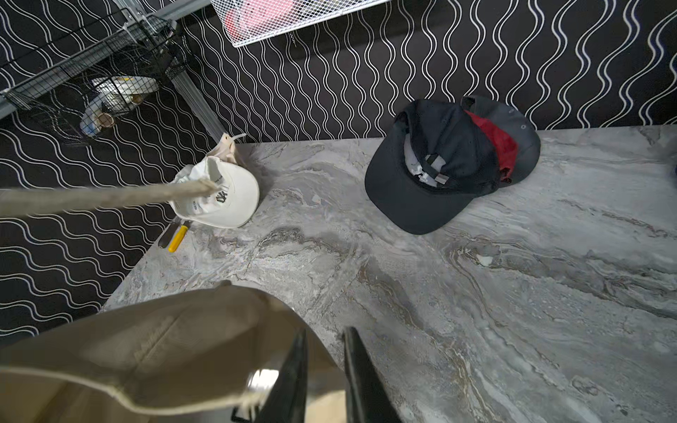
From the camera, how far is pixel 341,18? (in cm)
approximately 50.7 cm

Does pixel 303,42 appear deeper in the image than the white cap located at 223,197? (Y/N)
N

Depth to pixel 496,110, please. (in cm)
approximately 49.4 cm

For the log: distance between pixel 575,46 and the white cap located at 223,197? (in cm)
approximately 80.8 cm

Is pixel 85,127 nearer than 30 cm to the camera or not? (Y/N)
N

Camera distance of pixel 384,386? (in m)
approximately 0.321 m

